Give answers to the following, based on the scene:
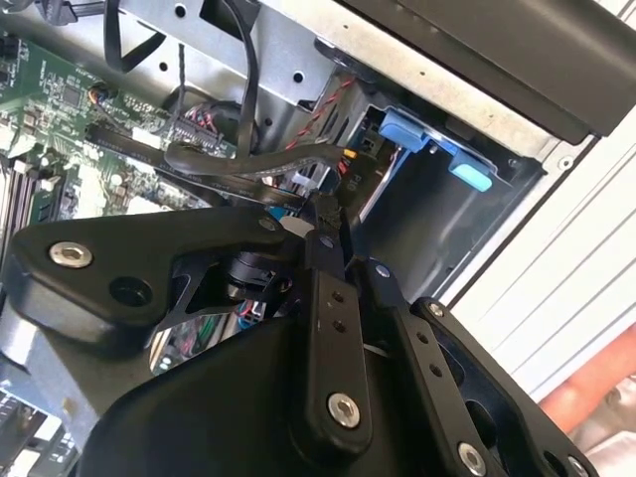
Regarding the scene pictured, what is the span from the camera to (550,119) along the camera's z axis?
0.424 ft

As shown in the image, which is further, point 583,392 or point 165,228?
point 583,392

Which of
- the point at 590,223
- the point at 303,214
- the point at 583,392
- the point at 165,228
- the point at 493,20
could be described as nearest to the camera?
the point at 165,228

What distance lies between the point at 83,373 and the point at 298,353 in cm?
3.7

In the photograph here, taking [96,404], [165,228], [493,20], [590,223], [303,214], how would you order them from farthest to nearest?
[590,223], [303,214], [493,20], [165,228], [96,404]

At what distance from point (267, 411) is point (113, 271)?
0.124 feet

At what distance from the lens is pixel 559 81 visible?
0.12 metres

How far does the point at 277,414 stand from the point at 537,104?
123mm

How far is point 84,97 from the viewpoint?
27.4cm

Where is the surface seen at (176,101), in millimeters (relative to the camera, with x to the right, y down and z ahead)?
(-102, -98, 282)

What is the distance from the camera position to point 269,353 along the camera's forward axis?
78 millimetres

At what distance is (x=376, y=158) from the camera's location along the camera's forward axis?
151mm

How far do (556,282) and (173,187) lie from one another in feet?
1.15

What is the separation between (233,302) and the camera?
109mm

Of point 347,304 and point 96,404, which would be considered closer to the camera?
point 96,404

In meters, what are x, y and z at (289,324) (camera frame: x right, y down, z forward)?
(-0.006, 0.019, 0.088)

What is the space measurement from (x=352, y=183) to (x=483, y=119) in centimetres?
5.0

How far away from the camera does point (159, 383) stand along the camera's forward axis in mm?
63

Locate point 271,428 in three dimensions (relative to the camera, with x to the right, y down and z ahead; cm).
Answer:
(-0.8, 3.1, 6.4)

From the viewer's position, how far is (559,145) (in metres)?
0.13

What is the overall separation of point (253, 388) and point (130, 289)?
29mm

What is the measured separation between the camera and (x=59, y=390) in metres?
0.06
